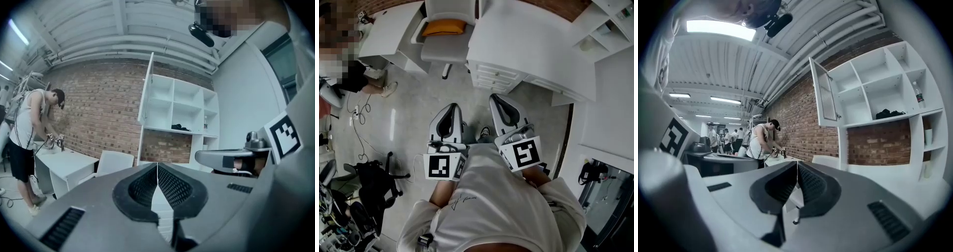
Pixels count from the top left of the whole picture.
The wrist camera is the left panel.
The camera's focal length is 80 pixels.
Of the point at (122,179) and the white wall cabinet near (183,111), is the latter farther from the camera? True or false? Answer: true
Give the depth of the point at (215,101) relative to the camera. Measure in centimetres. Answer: approx. 97.6 cm
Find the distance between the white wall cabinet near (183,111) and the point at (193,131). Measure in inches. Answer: approx. 12.5 in
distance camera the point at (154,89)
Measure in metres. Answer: approx. 1.064 m
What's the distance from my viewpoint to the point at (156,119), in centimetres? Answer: approx. 102.2 cm
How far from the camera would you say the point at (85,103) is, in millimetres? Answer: approx. 956 mm
